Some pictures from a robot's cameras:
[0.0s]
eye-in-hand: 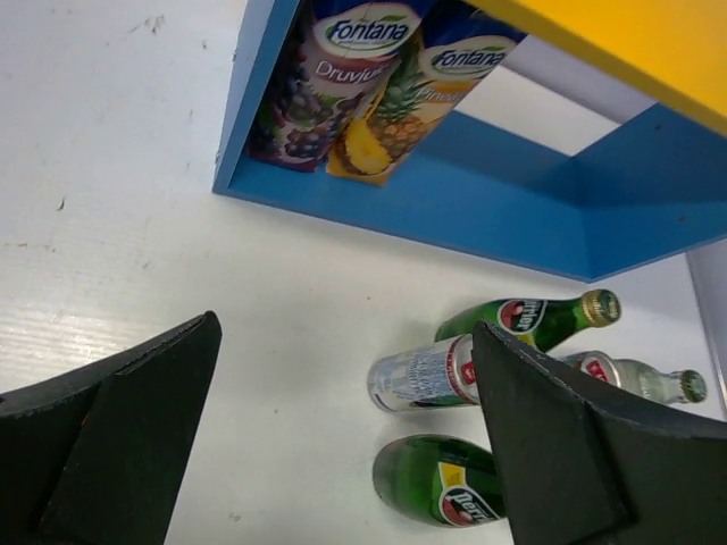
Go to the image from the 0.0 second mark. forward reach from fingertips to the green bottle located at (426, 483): 0.008 m
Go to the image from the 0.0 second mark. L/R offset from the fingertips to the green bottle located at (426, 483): Right: 0.053 m
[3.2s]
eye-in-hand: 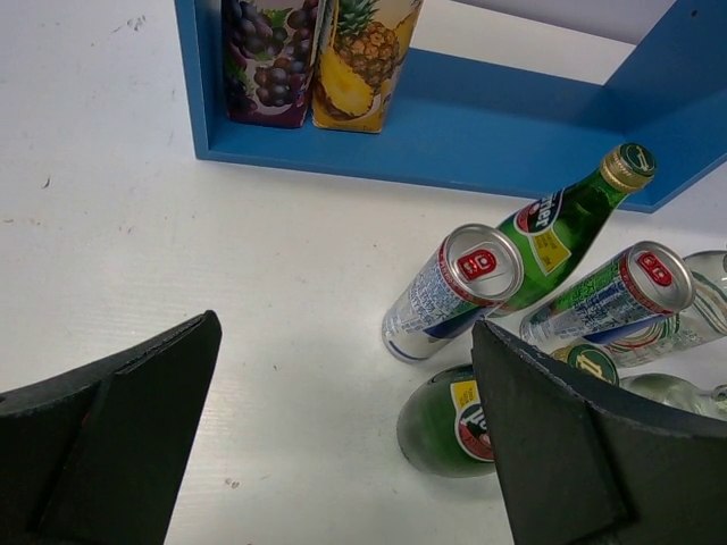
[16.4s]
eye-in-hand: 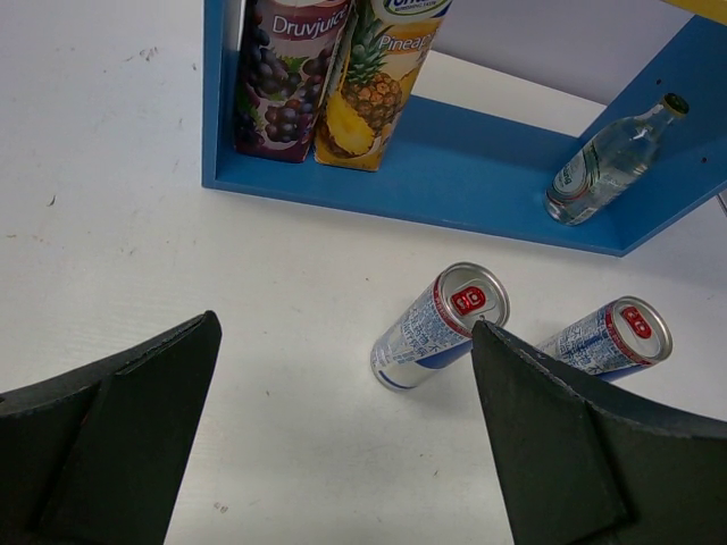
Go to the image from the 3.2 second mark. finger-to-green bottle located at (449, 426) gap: 0.133 m
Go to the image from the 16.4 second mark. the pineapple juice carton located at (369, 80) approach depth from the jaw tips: 0.284 m
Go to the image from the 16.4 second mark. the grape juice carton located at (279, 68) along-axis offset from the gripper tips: 0.266 m
